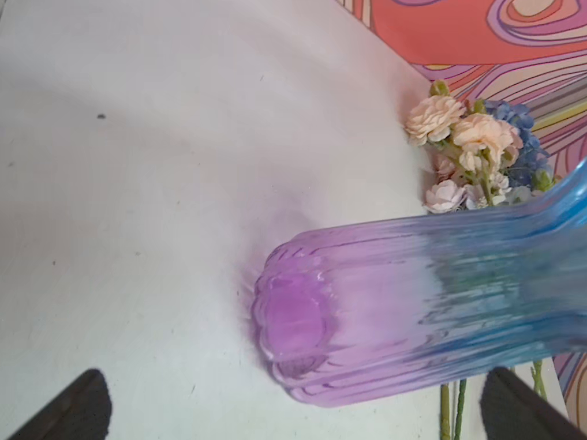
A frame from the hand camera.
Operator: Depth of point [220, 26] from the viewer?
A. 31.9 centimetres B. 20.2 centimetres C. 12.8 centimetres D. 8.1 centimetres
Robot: A
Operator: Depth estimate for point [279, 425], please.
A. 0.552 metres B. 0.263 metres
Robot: B
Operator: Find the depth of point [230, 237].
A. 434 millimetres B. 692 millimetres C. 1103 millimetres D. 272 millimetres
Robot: D
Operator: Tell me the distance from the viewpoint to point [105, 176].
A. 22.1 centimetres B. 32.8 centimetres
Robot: A
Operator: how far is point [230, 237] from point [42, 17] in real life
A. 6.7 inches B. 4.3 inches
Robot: A
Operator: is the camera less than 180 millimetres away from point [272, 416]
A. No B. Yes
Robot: A
